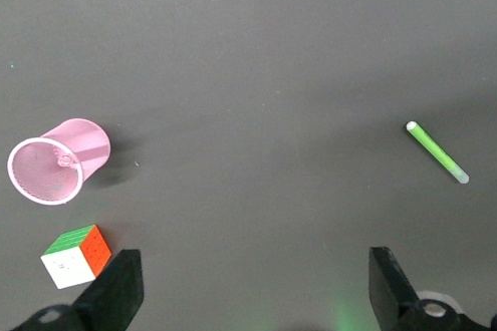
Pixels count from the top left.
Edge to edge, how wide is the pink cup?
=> My estimate is 3.2 in.
